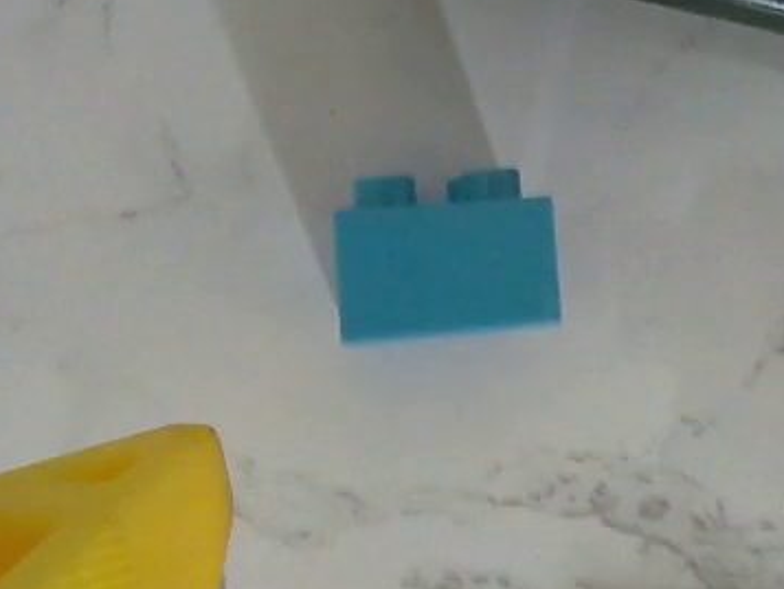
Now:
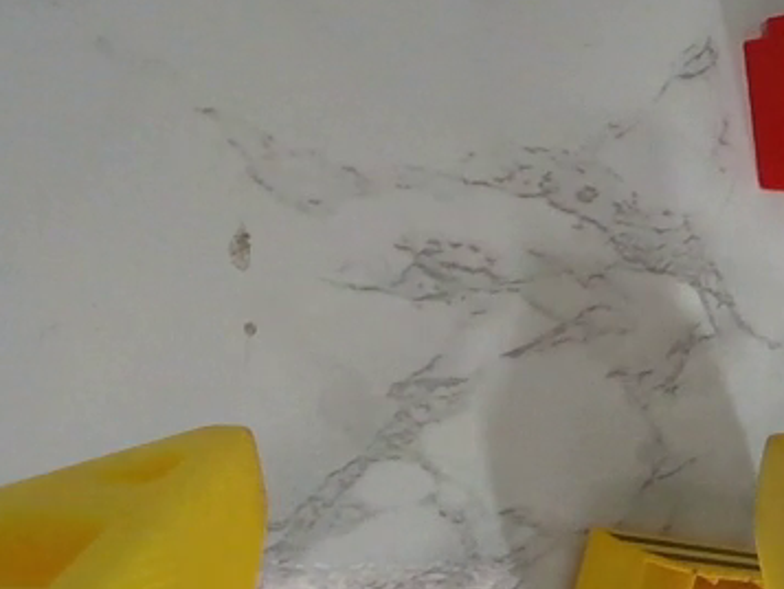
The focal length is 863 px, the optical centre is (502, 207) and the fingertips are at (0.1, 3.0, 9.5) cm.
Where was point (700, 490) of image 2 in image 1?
out of view
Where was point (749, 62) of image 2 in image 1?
out of view
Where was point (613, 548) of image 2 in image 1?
out of view
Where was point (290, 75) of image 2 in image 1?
[274, 389]
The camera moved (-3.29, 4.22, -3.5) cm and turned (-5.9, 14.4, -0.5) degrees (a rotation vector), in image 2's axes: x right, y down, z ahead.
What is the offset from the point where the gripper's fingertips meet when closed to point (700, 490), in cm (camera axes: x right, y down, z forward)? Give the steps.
In image 1: out of view, so can't triangulate
Depth: about 22.1 cm
Right of the camera = (x - centre x) * depth / focal length = (700 - 502) * 22.1 / 863 = 5.1 cm
Down from the camera = (y - centre y) * depth / focal length = (490 - 207) * 22.1 / 863 = 7.2 cm
Offset = (right, down, depth) - fingertips = (5.1, 7.2, 22.1) - (0.1, 3.0, 9.5) = (5.0, 4.2, 12.6) cm
Would closing now pinch that exact spot? no
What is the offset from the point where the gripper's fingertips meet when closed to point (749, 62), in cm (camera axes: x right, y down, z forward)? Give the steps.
In image 1: out of view, so can't triangulate
Depth: about 21.6 cm
Right of the camera = (x - centre x) * depth / focal length = (749 - 502) * 21.6 / 863 = 6.2 cm
Down from the camera = (y - centre y) * depth / focal length = (62 - 207) * 21.6 / 863 = -3.6 cm
Offset = (right, down, depth) - fingertips = (6.2, -3.6, 21.6) - (0.1, 3.0, 9.5) = (6.1, -6.6, 12.1) cm
Would closing now pinch that exact spot? no
